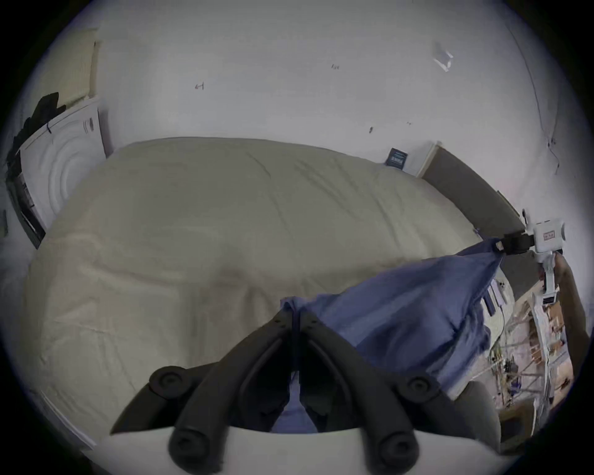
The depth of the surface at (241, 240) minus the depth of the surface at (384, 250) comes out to -8.1 centimeters.
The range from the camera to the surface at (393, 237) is 45.5 centimeters.
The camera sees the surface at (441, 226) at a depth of 60.5 centimeters.
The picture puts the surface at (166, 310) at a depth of 20.3 centimeters.
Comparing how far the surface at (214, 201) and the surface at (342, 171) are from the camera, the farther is the surface at (342, 171).
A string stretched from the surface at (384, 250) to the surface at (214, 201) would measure 43.3 centimeters.
